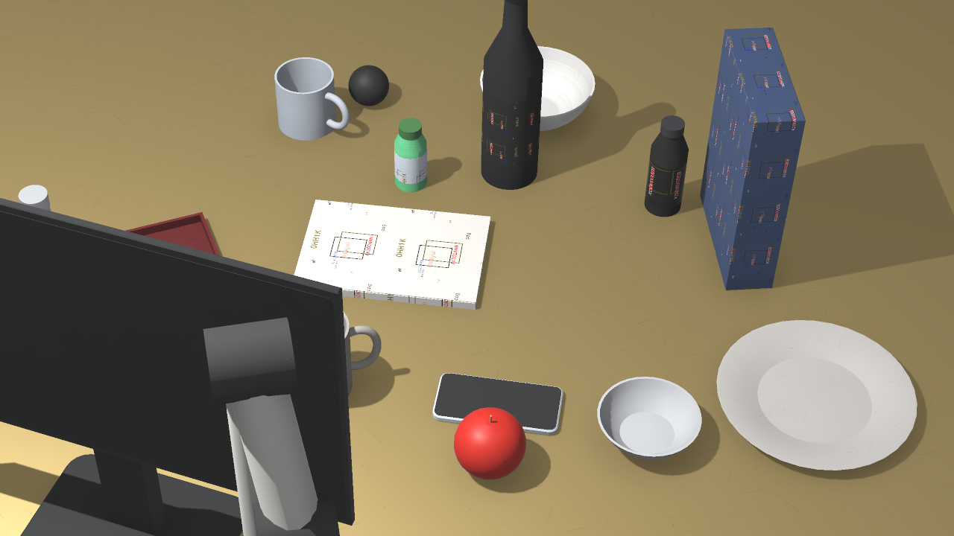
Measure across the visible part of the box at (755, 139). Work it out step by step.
True span ≈ 32.8 cm
Edges: (733, 290), (772, 28)
Span in pixels = √((772 - 733)² + (290 - 28)²) = 265 px
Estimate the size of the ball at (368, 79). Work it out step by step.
True span ≈ 5.5 cm
Edges: (368, 65), (368, 106)
Span in pixels = 106 - 65 = 41 px
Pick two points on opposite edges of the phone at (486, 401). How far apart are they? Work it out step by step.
True span ≈ 14.5 cm
Edges: (436, 395), (559, 411)
Span in pixels = √((559 - 436)² + (411 - 395)²) = 124 px
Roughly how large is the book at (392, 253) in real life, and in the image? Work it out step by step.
True span ≈ 23.1 cm
Edges: (303, 245), (483, 263)
Span in pixels = √((483 - 303)² + (263 - 245)²) = 181 px
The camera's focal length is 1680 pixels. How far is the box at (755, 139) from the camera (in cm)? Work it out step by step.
Distance from the camera = focal length · true span / span in pixels = 1680 · 32.8 / 265 = 207.9 cm
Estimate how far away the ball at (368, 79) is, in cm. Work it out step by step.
Distance from the camera = focal length · true span / span in pixels = 1680 · 5.5 / 41 = 225.4 cm
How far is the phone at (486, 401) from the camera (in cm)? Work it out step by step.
Distance from the camera = focal length · true span / span in pixels = 1680 · 14.5 / 124 = 196.5 cm
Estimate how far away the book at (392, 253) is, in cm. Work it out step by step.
Distance from the camera = focal length · true span / span in pixels = 1680 · 23.1 / 181 = 214.4 cm
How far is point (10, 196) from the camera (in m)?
2.21
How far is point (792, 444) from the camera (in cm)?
192.1
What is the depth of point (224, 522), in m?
1.83
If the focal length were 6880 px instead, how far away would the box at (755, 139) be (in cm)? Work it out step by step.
Distance from the camera = focal length · true span / span in pixels = 6880 · 32.8 / 265 = 851.6 cm
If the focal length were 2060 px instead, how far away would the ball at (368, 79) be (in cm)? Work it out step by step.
Distance from the camera = focal length · true span / span in pixels = 2060 · 5.5 / 41 = 276.3 cm
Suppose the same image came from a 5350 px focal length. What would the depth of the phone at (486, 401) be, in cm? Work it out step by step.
Distance from the camera = focal length · true span / span in pixels = 5350 · 14.5 / 124 = 625.6 cm
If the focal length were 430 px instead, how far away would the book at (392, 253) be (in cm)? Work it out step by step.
Distance from the camera = focal length · true span / span in pixels = 430 · 23.1 / 181 = 54.9 cm
